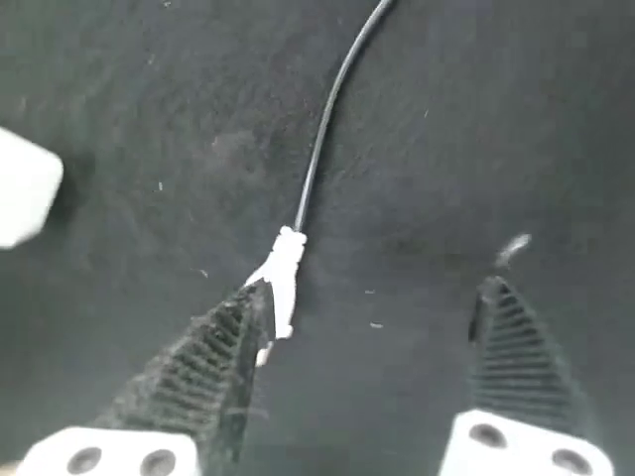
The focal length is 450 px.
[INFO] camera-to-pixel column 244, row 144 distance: 163 millimetres
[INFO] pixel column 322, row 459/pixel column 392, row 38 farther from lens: pixel column 322, row 459
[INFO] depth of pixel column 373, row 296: 184 millimetres
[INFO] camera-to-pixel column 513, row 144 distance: 168 millimetres
